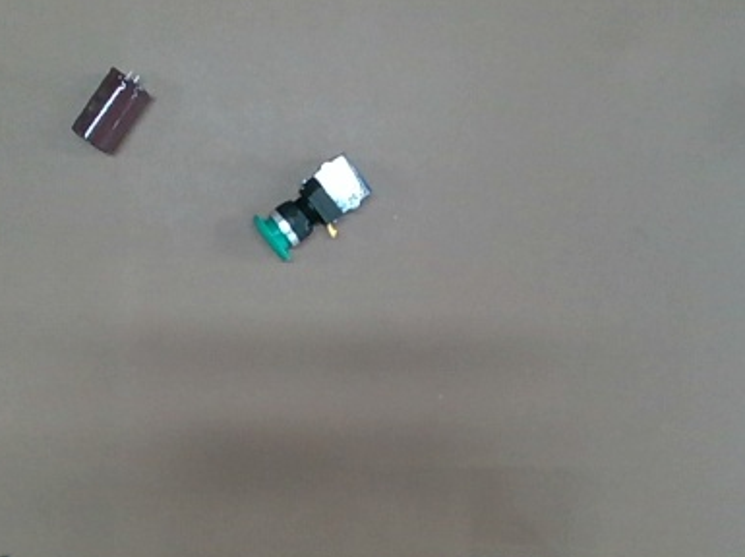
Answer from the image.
Query: With x increasing to the right across the image, is the x-coordinate of the green-capped button at <310, 209> greater than that of the dark cylinder at <111, 111>?
Result: Yes
Query: Were the wrist camera rolled upside down about its lens axis, would the green-capped button at <310, 209> show up to the right or left of the dark cylinder at <111, 111>?
Result: Left
Query: Taking the top-left corner as the origin, which would have the maximum y pixel coordinate, the dark cylinder at <111, 111> or the green-capped button at <310, 209>?
Result: The green-capped button
